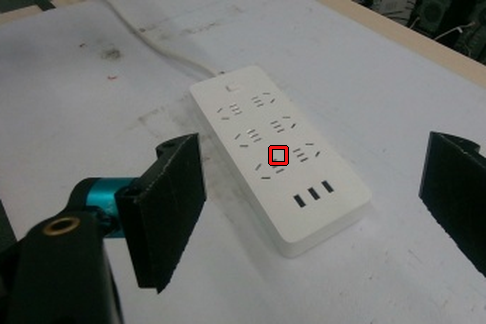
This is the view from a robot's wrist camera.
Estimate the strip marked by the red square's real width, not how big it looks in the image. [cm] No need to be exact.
8 centimetres.
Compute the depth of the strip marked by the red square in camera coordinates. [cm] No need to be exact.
27 centimetres.
